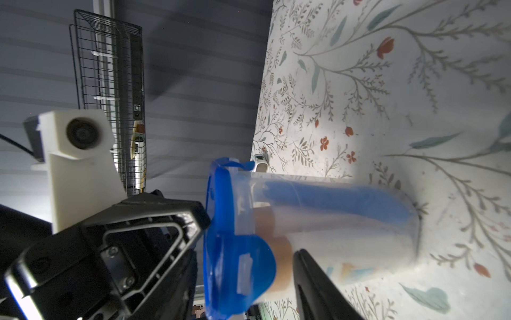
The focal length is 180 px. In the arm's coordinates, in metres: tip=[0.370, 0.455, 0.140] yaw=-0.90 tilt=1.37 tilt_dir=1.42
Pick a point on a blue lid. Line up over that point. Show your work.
Blue lid: at (240, 266)
Where the gripper would land: (353, 254)
Gap right in the image ≈ 0.017 m (as if seen from straight overhead; perspective puts the point's pixel left of the landing spot)
Gap up in the image ≈ 0.001 m
Image right, in the arm's axes = (cos(yaw), sin(yaw)) = (cos(-0.90), sin(-0.90)) = (0.622, -0.783)
Image up, in the arm's axes = (-sin(yaw), cos(yaw)) = (0.783, 0.622)
Move = gap right * image right + gap up * image up = 0.017 * (0.622, -0.783) + 0.001 * (0.783, 0.622) = (0.011, -0.013) m
Goal = tip + move = (0.370, 0.455) + (0.011, -0.013) = (0.381, 0.442) m
Length of the move = sqrt(0.011^2 + (-0.013)^2) = 0.017 m
Lined up before moving (within 0.02 m)? 0.017 < 0.02, so yes
